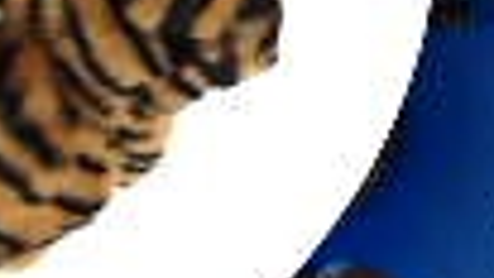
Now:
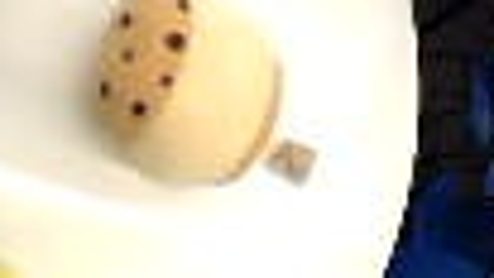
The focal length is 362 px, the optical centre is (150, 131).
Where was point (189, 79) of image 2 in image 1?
out of view
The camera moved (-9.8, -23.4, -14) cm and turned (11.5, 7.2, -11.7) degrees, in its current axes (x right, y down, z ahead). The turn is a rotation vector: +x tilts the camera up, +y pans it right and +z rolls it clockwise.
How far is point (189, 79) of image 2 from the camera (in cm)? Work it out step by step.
Same point in image 1: out of view, so can't triangulate
Estimated depth ≈ 18.2 cm
